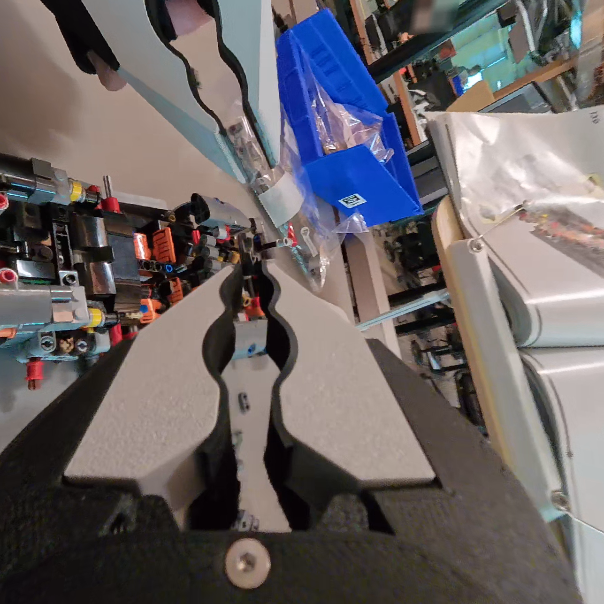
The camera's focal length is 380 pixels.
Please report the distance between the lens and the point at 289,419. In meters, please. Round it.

Estimated at 0.07 m.

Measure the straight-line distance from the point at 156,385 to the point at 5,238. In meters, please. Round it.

approx 0.15 m

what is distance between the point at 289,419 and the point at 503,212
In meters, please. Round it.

My estimate is 0.37 m.

